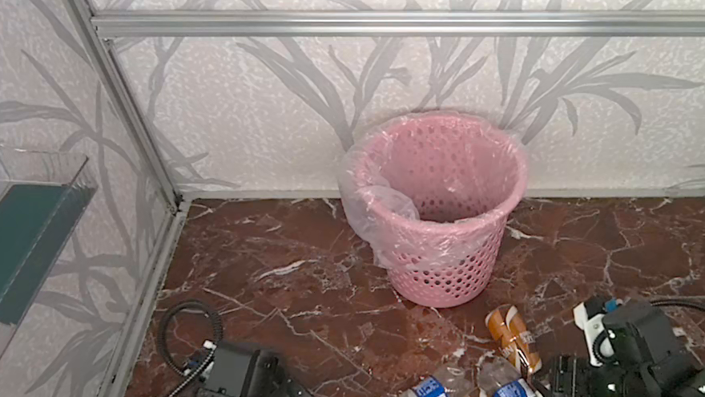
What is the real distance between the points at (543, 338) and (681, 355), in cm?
40.6
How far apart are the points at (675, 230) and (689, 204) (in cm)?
8.9
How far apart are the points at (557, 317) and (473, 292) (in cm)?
16.0
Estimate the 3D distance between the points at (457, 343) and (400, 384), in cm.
12.5
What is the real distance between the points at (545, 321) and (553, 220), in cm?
24.9
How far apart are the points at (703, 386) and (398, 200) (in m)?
0.48
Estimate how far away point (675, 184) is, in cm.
128.6
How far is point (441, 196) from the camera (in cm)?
112.2
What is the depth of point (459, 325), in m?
1.04
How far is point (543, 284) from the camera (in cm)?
110.0
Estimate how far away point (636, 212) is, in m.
1.22
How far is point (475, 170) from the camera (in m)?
1.05
